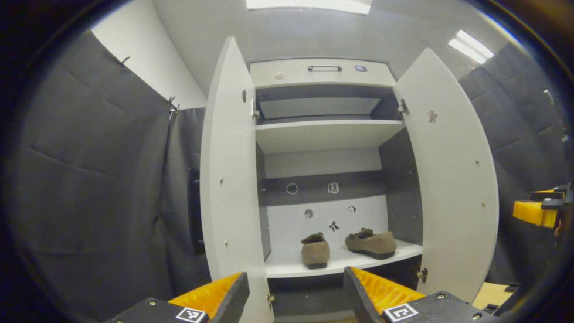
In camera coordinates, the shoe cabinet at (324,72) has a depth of 58.7 cm.
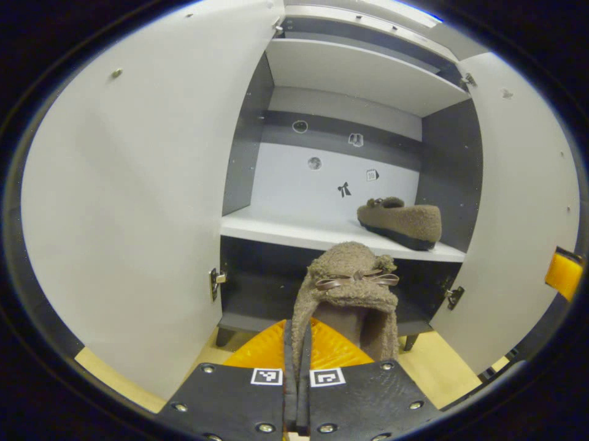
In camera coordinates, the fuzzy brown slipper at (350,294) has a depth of 12.7 cm.
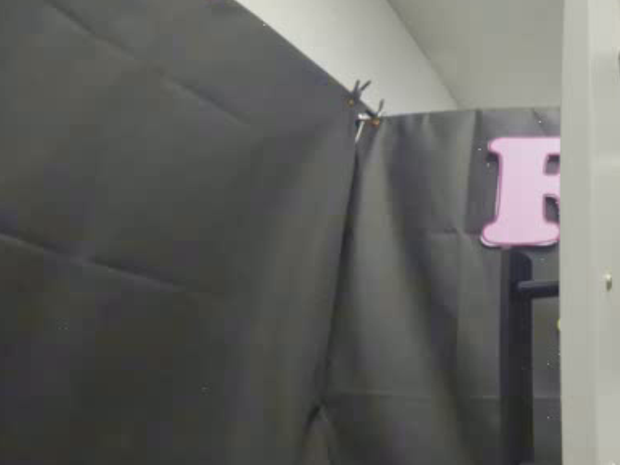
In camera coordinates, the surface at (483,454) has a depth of 93.0 cm.
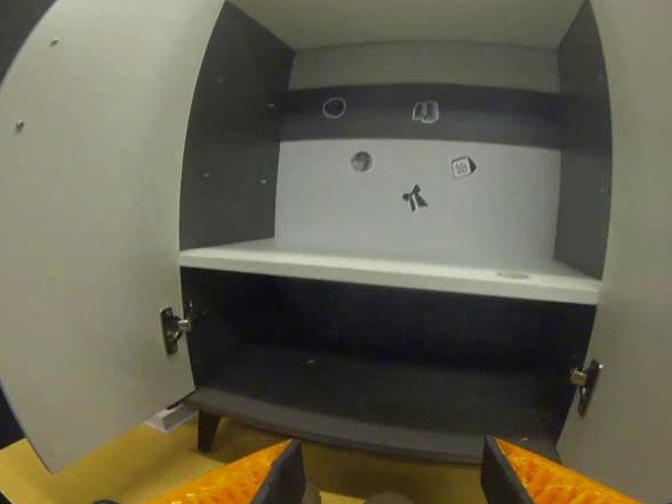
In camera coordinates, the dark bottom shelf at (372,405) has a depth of 42.1 cm.
